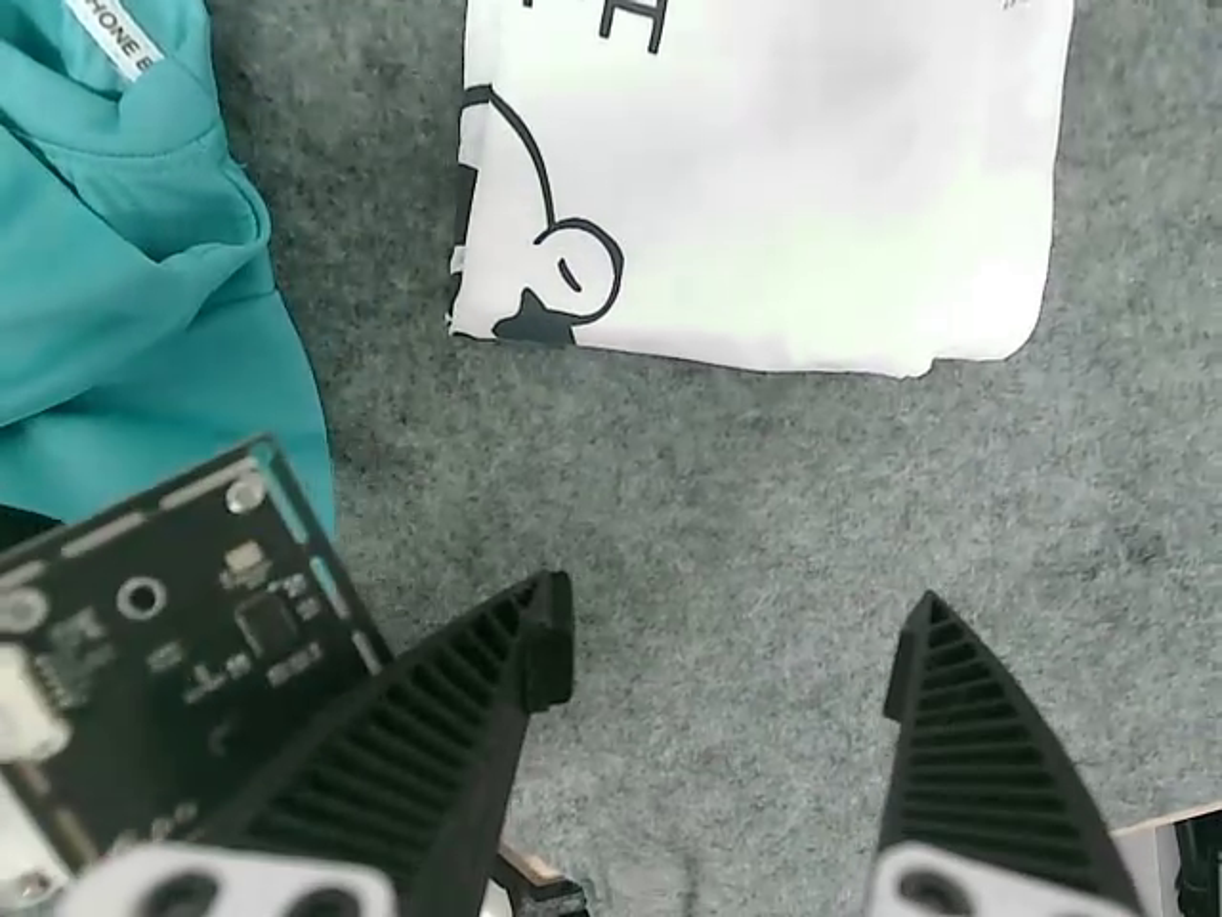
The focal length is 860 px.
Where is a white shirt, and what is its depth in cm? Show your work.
Location: (766, 172)
Endpoints: (461, 166), (1052, 192)
Apparent size = √((1052 - 461)² + (192 - 166)²) = 592 px
Actual size ≈ 15.7 cm
Depth = focal length · actual size / apparent size = 860 · 15.7 / 592 = 22.8 cm
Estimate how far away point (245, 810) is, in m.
0.080
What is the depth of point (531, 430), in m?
0.254
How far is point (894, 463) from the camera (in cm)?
26.8
